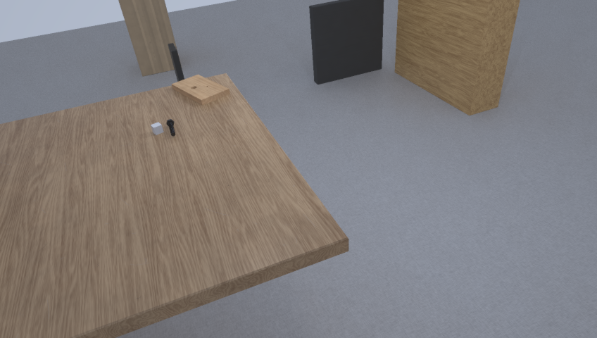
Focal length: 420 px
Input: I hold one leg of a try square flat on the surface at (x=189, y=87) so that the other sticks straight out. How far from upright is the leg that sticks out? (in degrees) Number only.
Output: 1
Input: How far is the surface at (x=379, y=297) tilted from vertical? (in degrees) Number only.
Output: 90
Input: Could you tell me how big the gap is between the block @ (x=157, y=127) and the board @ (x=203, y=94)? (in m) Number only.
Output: 0.13
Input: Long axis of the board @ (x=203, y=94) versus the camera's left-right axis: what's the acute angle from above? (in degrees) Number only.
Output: 48
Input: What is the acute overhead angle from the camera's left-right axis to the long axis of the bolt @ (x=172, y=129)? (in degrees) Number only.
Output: 69
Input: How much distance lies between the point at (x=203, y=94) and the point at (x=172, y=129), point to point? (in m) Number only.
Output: 0.18
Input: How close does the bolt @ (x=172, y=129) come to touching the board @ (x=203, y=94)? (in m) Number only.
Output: 0.10
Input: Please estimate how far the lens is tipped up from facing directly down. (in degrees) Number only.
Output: 55
